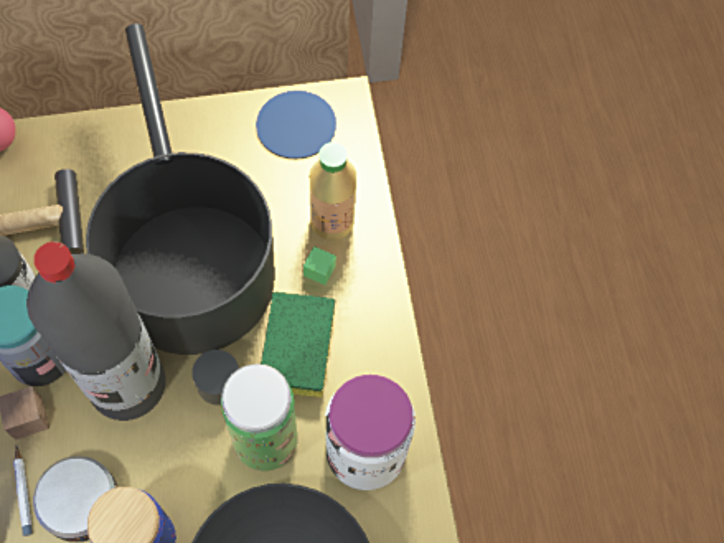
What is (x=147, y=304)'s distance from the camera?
1055 millimetres

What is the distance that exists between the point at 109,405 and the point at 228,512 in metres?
0.167

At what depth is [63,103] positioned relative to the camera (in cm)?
148.1

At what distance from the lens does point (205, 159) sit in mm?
1020

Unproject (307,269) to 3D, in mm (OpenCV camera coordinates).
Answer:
(-64, -2, 1061)

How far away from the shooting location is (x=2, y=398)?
0.963 m

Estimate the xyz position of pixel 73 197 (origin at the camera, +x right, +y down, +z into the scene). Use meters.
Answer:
(-0.348, -0.090, 1.092)

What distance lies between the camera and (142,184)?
1.038m

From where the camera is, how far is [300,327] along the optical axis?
1024mm

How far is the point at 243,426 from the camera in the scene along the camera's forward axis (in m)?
0.844

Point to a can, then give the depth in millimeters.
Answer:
(70,495), 924 millimeters

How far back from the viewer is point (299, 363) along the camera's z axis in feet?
3.298
